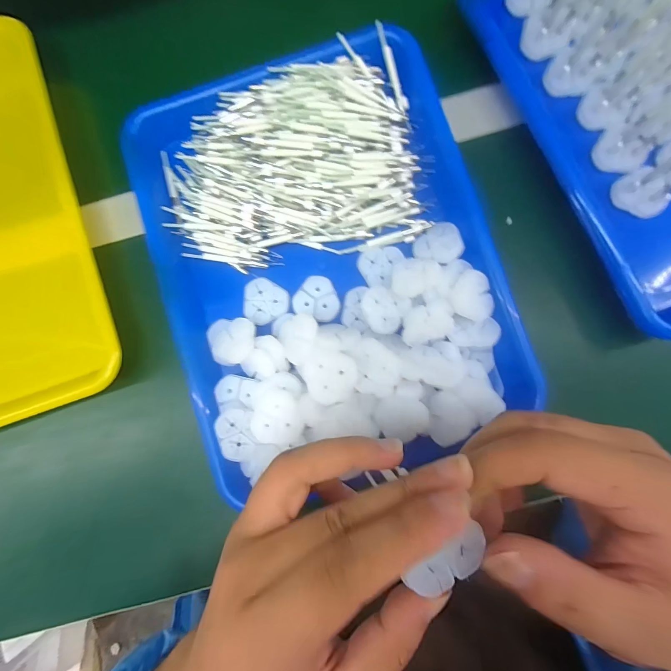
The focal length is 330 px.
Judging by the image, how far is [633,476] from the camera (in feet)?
0.397

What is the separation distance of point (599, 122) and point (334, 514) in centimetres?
34.4

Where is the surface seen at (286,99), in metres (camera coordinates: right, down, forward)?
(-0.037, -0.178, 0.247)

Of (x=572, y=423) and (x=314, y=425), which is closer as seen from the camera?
(x=572, y=423)

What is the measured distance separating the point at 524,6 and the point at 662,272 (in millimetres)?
245

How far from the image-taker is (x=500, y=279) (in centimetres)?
24.2

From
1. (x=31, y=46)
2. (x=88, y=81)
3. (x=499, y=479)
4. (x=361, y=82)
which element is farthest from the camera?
(x=88, y=81)

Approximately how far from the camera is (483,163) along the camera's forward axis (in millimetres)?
297

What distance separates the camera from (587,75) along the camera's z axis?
0.261 meters

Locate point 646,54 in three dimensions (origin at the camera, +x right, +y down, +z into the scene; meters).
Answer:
(0.232, -0.209, 0.245)

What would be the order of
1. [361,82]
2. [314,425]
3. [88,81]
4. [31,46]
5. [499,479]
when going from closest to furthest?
[499,479] < [314,425] < [361,82] < [31,46] < [88,81]

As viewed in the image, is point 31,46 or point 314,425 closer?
point 314,425

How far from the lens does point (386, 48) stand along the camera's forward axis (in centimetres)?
26.0

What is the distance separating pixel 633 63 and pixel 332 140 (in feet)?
0.776

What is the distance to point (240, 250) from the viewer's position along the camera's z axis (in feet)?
0.872

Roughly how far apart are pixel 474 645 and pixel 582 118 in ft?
1.348

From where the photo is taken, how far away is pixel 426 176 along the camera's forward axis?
270mm

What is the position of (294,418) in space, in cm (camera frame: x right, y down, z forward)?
(-2.9, 5.8, 22.9)

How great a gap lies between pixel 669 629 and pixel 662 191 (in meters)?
0.277

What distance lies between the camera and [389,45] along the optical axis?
0.260m

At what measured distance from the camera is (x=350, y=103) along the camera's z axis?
9.95 inches

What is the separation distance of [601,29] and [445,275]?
0.741 feet
